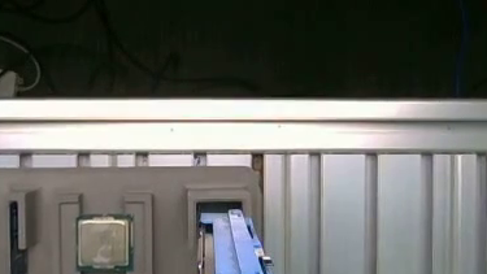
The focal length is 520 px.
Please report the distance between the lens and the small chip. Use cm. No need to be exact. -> 33
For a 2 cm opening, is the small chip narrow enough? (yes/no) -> no
